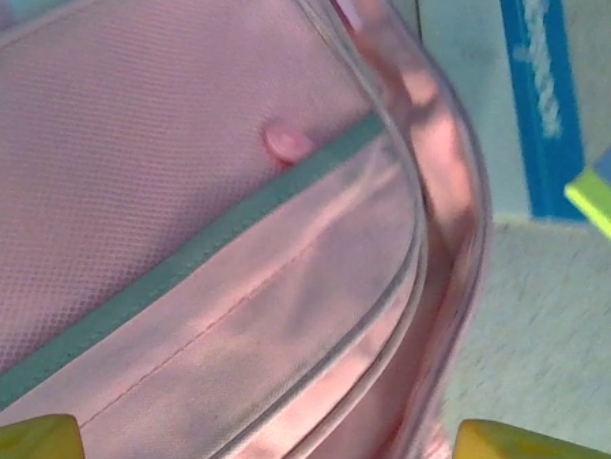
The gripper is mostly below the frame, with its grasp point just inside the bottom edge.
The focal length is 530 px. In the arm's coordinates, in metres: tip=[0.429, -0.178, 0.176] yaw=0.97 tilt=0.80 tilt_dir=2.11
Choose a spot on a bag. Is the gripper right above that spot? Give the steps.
Bag: at (176, 213)
Spot straight below the gripper: (166, 418)
Gap right in the picture ≈ -0.001 m
Gap up in the picture ≈ 0.065 m
Picture right, in the arm's axes = (cos(yaw), sin(yaw)) = (cos(0.97), sin(0.97)) = (0.565, 0.825)
Picture up, in the arm's axes = (-sin(yaw), cos(yaw)) = (-0.825, 0.565)
Move = gap right · picture right + gap up · picture up = -0.001 · (0.565, 0.825) + 0.065 · (-0.825, 0.565) = (-0.054, 0.036) m
Target = tip + move = (0.429, -0.178) + (-0.054, 0.036) = (0.375, -0.142) m
Distance to move = √((-0.054)² + 0.036²) = 0.065 m
Lined up (within 0.02 m)? 0.065 ≥ 0.02, so no
